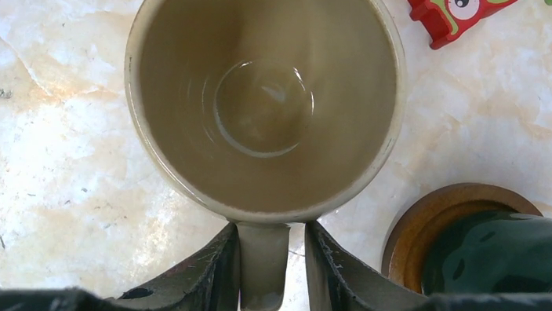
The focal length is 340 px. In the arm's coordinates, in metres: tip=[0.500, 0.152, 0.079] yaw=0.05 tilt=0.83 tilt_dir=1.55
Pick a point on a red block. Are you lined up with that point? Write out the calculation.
Red block: at (459, 9)
Spot straight below the gripper: (274, 226)
Error right in the image: about 0.101 m
Error up in the image: about 0.111 m
Image right, in the arm's axes = (cos(yaw), sin(yaw)) = (cos(0.05), sin(0.05)) = (0.999, 0.050)
Image up, in the arm's axes = (-sin(yaw), cos(yaw)) = (-0.050, 0.999)
Move = error right * image right + error up * image up = 0.101 * (0.999, 0.050) + 0.111 * (-0.050, 0.999) = (0.095, 0.116) m
New position = tip + move = (0.500, 0.152) + (0.095, 0.116) = (0.595, 0.268) m
Distance to move = sqrt(0.095^2 + 0.116^2) = 0.150 m
Lined up (within 0.02 m)? 0.150 >= 0.02, so no
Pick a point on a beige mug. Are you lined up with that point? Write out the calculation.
Beige mug: at (265, 107)
Spot straight below the gripper: (274, 226)
Error right in the image: about -0.003 m
Error up in the image: about 0.057 m
Image right, in the arm's axes = (cos(yaw), sin(yaw)) = (cos(0.05), sin(0.05)) = (0.999, 0.050)
Image up, in the arm's axes = (-sin(yaw), cos(yaw)) = (-0.050, 0.999)
Move = error right * image right + error up * image up = -0.003 * (0.999, 0.050) + 0.057 * (-0.050, 0.999) = (-0.006, 0.057) m
New position = tip + move = (0.500, 0.152) + (-0.006, 0.057) = (0.494, 0.209) m
Distance to move = sqrt((-0.006)^2 + 0.057^2) = 0.057 m
Lined up (within 0.02 m)? 0.057 >= 0.02, so no
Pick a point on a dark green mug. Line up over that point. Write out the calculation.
Dark green mug: at (515, 256)
Spot straight below the gripper: (274, 226)
Error right in the image: about 0.103 m
Error up in the image: about -0.012 m
Image right, in the arm's axes = (cos(yaw), sin(yaw)) = (cos(0.05), sin(0.05)) = (0.999, 0.050)
Image up, in the arm's axes = (-sin(yaw), cos(yaw)) = (-0.050, 0.999)
Move = error right * image right + error up * image up = 0.103 * (0.999, 0.050) + (-0.012) * (-0.050, 0.999) = (0.103, -0.007) m
New position = tip + move = (0.500, 0.152) + (0.103, -0.007) = (0.603, 0.145) m
Distance to move = sqrt(0.103^2 + (-0.007)^2) = 0.103 m
Lined up before the move (within 0.02 m)? 0.103 >= 0.02, so no
